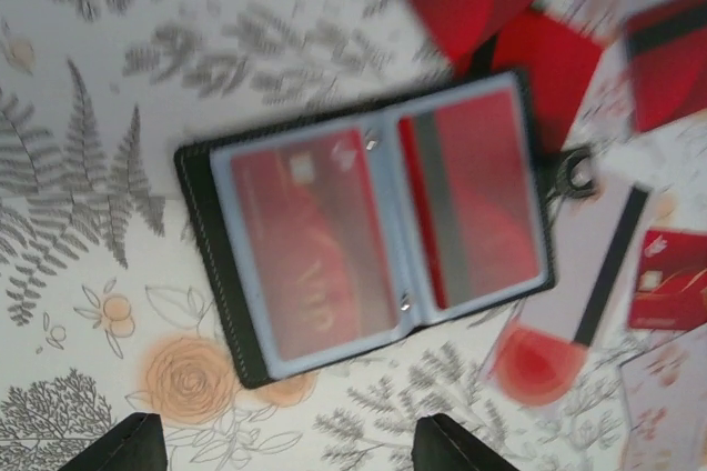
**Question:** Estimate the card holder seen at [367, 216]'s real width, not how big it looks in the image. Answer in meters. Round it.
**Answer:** 0.10 meters

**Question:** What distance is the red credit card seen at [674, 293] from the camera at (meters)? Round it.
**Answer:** 0.25 meters

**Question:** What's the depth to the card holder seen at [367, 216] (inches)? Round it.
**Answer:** 8 inches

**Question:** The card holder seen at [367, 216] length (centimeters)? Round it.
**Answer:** 15 centimeters

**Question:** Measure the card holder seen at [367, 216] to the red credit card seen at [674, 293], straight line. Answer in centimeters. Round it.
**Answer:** 19 centimeters

